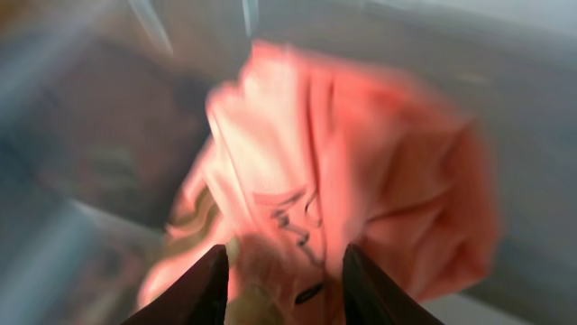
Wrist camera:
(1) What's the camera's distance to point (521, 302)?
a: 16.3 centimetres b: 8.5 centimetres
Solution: a: 16.3 centimetres
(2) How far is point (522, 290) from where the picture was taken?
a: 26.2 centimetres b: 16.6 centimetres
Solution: b: 16.6 centimetres
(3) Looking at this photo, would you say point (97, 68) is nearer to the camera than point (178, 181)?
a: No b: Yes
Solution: a: No
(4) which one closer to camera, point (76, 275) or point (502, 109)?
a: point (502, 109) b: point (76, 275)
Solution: b: point (76, 275)
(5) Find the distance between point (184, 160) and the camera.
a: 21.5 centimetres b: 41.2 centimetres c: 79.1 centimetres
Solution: a: 21.5 centimetres
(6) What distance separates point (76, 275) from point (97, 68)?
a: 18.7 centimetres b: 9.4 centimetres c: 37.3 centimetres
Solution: a: 18.7 centimetres
